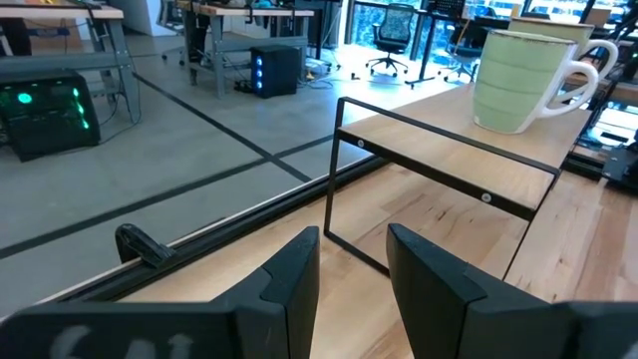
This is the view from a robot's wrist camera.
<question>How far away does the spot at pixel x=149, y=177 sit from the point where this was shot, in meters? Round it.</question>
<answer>2.09 m.</answer>
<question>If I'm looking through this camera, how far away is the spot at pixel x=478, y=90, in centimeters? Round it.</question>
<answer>38 cm.</answer>
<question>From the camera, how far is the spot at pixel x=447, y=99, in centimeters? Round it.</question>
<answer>48 cm.</answer>
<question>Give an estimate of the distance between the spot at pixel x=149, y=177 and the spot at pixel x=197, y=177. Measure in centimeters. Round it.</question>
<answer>31 cm.</answer>
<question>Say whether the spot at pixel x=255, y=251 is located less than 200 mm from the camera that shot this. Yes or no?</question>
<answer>No.</answer>
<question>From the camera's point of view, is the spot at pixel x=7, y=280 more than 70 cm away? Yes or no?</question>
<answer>Yes.</answer>
